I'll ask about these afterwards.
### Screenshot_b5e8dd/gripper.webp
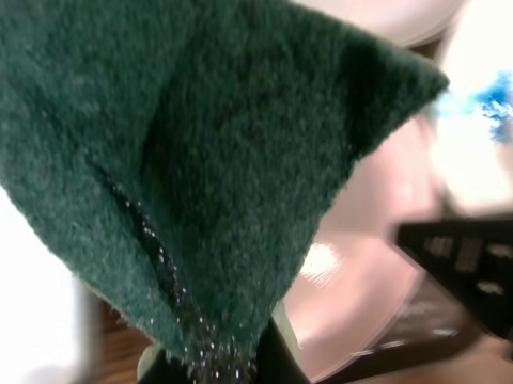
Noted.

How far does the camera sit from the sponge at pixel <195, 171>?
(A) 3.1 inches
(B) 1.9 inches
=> (A)
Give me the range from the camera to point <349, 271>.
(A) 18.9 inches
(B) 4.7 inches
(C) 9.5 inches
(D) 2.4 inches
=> (C)
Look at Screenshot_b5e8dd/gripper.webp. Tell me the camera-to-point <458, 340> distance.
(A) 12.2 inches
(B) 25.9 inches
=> (A)
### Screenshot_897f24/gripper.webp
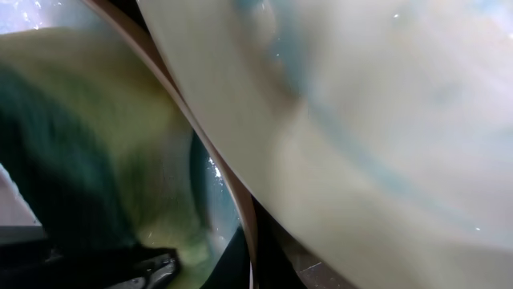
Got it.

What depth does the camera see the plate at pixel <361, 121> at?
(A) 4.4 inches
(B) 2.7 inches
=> (B)
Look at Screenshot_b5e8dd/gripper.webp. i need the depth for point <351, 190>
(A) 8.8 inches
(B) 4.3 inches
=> (A)
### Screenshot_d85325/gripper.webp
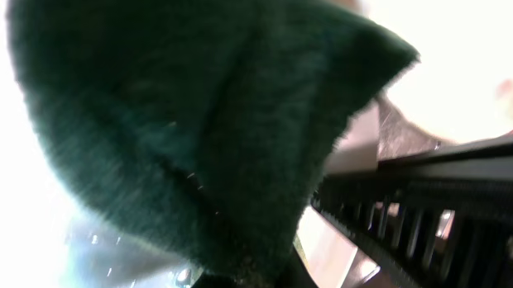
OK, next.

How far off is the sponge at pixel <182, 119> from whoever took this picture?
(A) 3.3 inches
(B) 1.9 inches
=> (A)
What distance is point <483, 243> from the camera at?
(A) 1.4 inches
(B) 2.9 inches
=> (B)
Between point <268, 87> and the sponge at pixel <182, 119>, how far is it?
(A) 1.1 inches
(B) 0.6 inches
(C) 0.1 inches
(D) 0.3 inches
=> (A)
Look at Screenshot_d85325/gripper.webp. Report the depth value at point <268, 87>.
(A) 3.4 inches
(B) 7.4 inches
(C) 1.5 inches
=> (A)
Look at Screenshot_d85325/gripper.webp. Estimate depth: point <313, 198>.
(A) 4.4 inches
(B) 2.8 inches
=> (A)
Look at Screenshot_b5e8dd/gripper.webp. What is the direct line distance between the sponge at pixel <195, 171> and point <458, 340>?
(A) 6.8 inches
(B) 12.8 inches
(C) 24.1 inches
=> (B)
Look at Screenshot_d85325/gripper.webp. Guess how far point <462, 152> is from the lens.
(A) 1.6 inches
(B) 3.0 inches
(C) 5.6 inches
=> (B)
